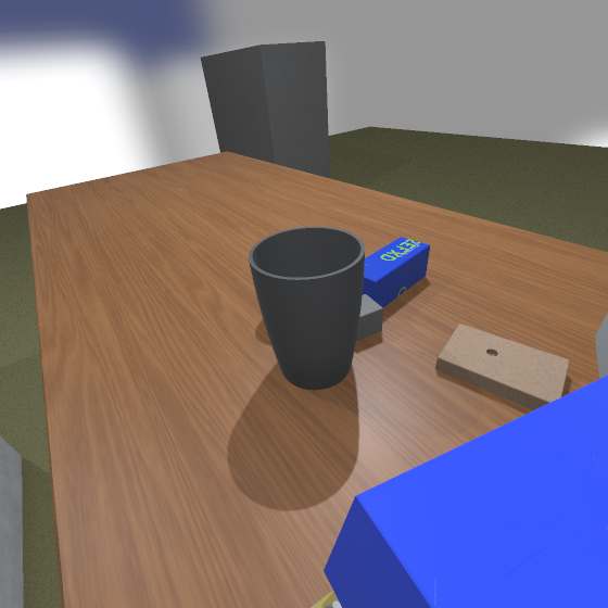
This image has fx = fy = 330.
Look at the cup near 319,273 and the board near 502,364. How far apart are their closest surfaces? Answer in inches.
2.3 in.
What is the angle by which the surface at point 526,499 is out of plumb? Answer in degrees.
71°.
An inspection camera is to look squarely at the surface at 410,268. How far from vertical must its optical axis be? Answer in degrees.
90°.
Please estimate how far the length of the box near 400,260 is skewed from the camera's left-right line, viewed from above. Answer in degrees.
44°.
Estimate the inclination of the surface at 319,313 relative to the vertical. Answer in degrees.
2°.
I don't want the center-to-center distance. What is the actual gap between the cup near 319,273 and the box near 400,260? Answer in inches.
1.7 in.
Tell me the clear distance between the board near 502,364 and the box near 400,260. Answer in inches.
2.5 in.
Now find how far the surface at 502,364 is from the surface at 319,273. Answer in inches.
5.5 in.
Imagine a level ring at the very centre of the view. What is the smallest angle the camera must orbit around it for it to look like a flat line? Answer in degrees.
35°.
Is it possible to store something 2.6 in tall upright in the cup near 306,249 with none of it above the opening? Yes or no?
Yes.
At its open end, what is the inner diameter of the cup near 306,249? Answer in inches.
2.6 in.
